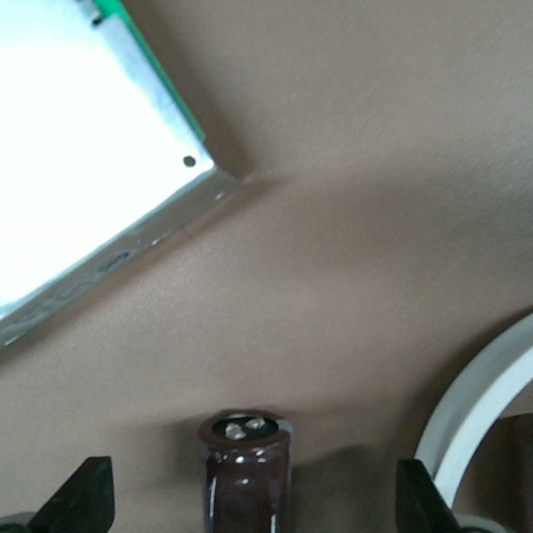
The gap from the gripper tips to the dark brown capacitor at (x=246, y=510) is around 1.8 centimeters.
